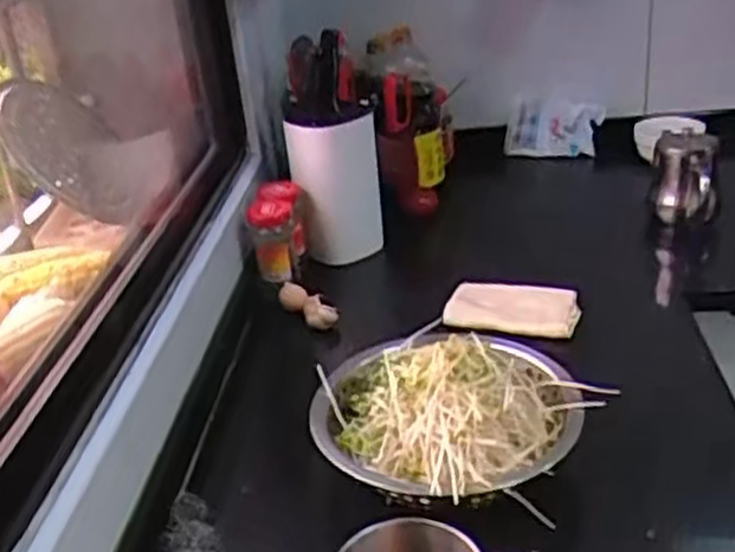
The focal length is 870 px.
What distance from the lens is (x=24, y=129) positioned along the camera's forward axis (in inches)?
47.47

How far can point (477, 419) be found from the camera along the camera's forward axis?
834mm

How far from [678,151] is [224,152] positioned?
0.711 meters

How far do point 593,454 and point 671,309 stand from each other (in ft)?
1.376

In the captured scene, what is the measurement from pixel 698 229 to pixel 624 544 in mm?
706

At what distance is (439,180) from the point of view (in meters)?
1.620

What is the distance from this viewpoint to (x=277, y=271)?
1.314m

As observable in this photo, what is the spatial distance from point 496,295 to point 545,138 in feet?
2.162

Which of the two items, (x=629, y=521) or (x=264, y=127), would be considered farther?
(x=264, y=127)

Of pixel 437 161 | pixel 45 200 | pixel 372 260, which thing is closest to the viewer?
pixel 45 200

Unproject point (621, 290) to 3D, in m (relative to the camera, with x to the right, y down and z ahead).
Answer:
(0.356, 0.021, 1.239)

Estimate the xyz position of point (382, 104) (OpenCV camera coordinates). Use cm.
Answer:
(2.8, -31.4, 160.3)

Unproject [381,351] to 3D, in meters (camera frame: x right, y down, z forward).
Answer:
(0.016, 0.084, 0.978)

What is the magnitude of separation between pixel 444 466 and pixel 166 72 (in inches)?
31.74

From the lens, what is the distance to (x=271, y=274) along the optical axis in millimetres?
1321

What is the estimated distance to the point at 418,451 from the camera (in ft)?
2.748

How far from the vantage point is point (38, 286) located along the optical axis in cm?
101.9

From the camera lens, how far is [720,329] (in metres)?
1.239

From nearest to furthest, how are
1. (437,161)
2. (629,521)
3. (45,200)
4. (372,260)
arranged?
(629,521)
(45,200)
(372,260)
(437,161)

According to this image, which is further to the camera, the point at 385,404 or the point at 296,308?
the point at 296,308

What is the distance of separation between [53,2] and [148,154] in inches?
10.67

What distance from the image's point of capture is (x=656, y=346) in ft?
3.968

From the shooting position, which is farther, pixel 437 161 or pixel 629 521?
pixel 437 161
